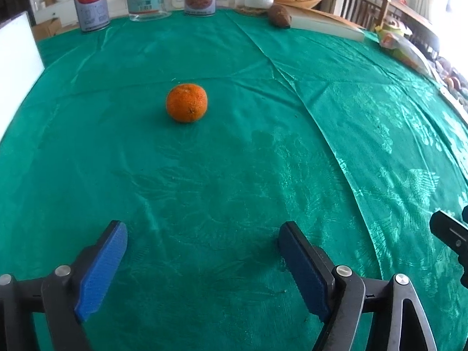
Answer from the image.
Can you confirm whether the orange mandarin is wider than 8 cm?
No.
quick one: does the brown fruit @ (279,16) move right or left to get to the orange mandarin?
Left.
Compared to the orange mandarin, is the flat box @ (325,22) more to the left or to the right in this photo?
Right.
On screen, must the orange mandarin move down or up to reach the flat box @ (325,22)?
Up.
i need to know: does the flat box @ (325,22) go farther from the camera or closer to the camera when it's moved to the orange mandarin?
Closer.
